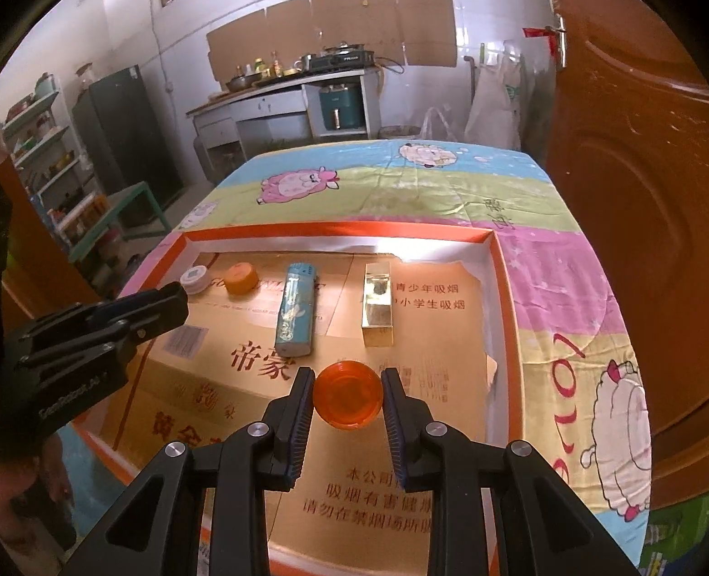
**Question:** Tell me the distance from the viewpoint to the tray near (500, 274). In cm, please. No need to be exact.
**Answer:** 17 centimeters

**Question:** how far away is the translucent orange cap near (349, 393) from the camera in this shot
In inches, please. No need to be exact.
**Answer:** 4 inches

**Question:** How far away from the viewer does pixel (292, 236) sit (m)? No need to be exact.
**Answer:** 0.24 meters

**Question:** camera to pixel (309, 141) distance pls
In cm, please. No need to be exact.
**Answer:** 166 centimeters

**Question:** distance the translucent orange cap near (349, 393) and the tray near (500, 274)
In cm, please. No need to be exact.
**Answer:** 12 centimeters

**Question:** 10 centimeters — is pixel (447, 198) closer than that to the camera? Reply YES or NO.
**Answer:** NO

